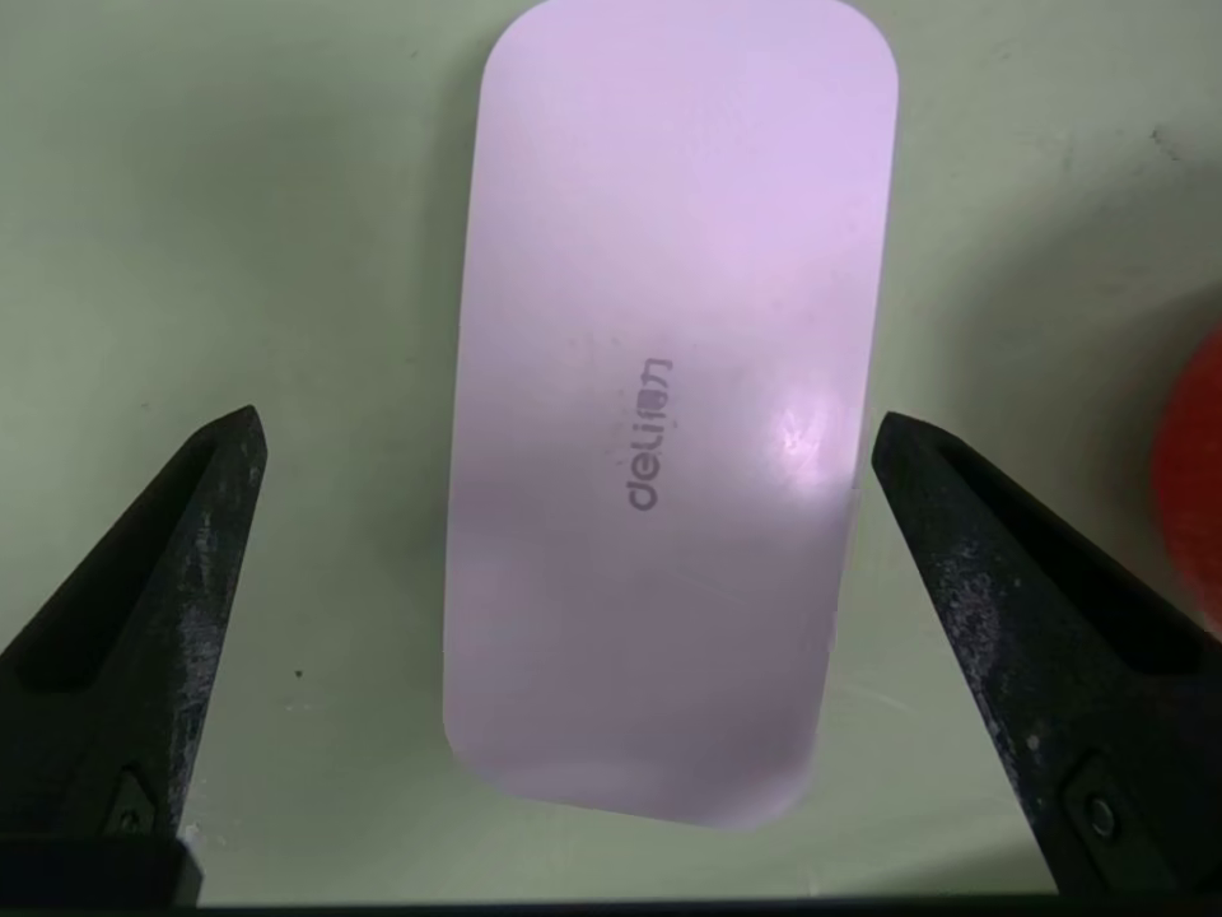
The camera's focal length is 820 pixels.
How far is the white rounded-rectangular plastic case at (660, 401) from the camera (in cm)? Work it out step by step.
Actual size ≈ 5.7 cm
Endpoints: (457, 381), (860, 421)
Size in pixels = √((860 − 457)² + (421 − 381)²) = 405 px
Distance from the camera = focal length × actual size ÷ size in pixels = 820 × 5.7 ÷ 405 = 11.5 cm
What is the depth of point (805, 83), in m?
0.110
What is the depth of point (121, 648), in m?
0.077
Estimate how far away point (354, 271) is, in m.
0.159
